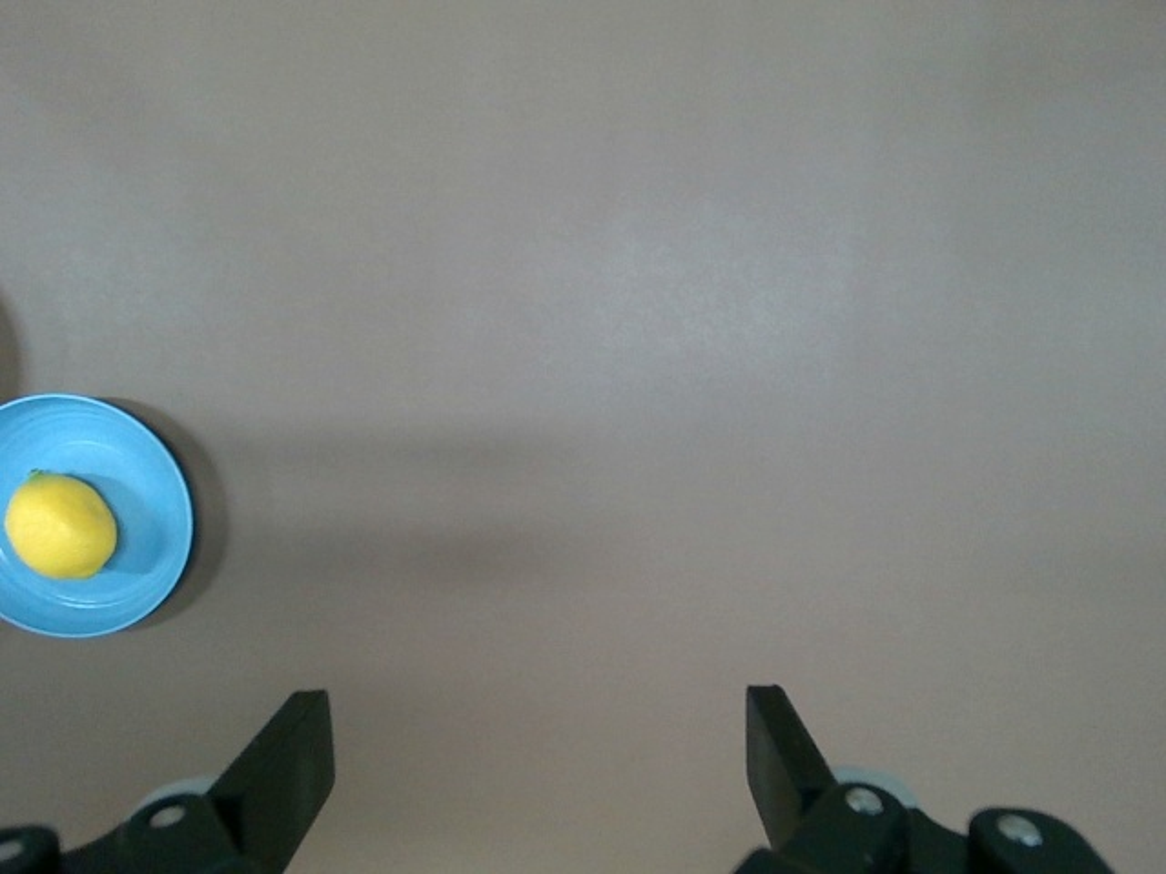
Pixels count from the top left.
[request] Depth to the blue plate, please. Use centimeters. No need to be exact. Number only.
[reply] 57
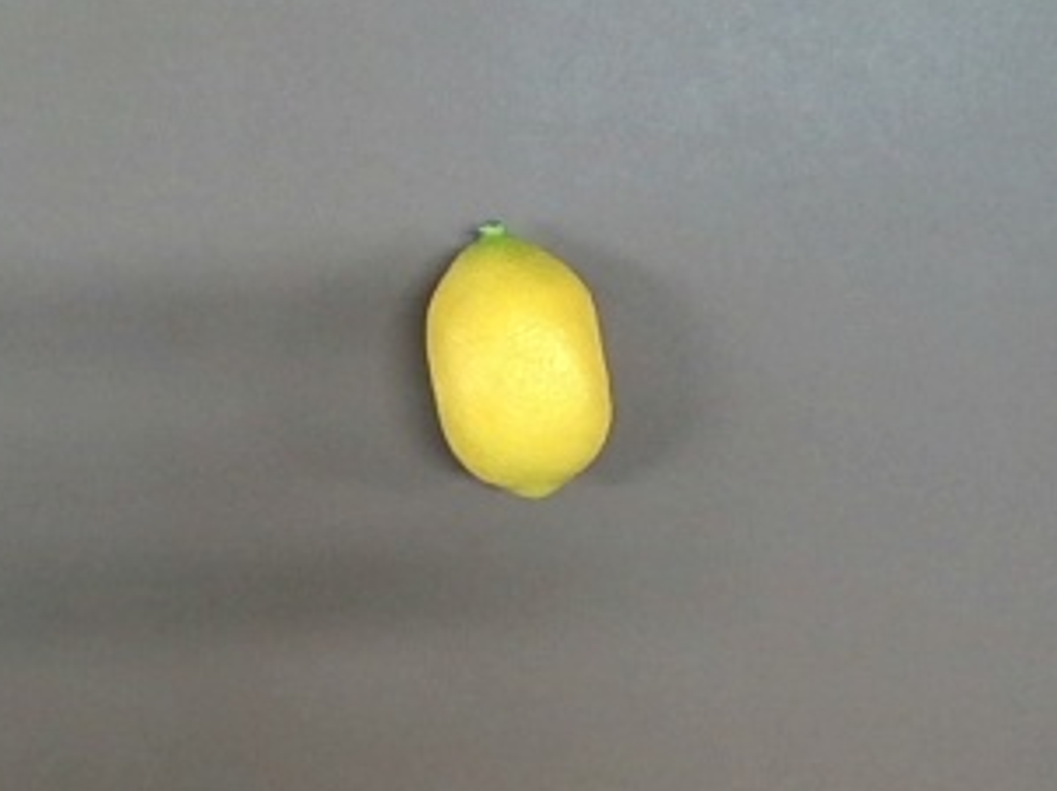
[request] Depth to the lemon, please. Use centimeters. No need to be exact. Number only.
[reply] 45
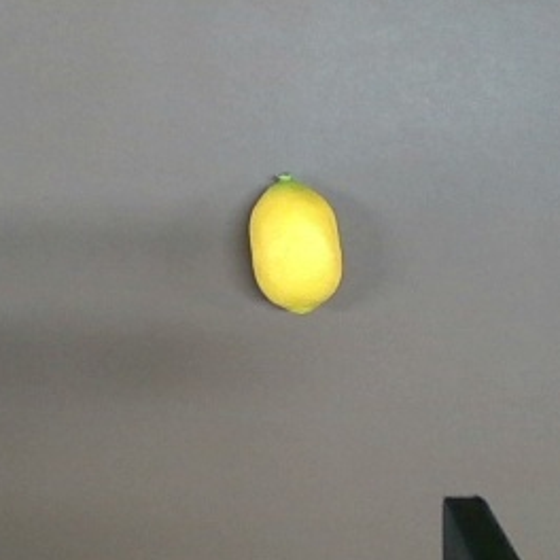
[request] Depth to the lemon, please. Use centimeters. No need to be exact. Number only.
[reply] 53
